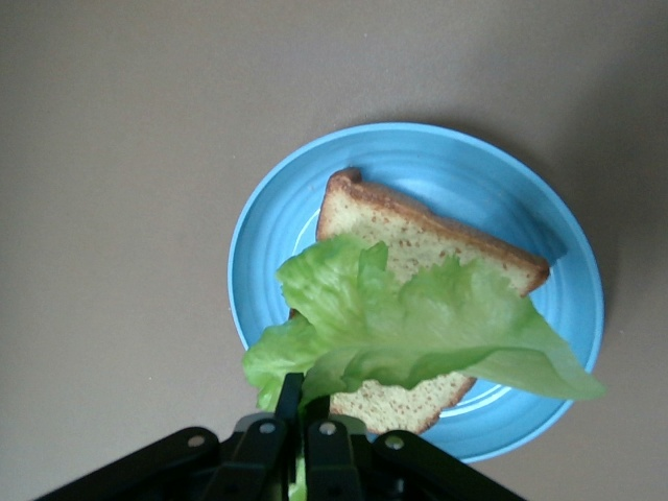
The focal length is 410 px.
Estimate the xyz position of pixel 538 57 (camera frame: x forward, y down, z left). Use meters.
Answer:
(0.181, -0.088, -0.091)

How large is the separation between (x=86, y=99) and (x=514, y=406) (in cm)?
33.3

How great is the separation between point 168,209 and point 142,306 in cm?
9.1

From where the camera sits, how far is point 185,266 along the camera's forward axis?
0.957ft

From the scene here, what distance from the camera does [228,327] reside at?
0.970 ft

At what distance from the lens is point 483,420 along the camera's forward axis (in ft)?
0.74

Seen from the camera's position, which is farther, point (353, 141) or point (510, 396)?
point (510, 396)

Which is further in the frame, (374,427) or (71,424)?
(71,424)

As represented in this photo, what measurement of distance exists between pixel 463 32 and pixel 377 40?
0.04m

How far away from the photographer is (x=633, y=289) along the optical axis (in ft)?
0.65

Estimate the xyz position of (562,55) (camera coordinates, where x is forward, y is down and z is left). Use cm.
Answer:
(17.8, -8.7, -10.0)

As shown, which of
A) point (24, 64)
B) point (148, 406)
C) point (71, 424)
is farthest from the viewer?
point (71, 424)

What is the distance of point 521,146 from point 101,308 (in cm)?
33.7

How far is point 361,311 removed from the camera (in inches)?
6.06

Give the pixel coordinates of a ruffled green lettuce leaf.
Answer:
(418, 324)

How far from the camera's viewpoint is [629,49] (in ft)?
0.56

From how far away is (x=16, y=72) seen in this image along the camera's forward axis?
28.7 cm

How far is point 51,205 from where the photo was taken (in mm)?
319
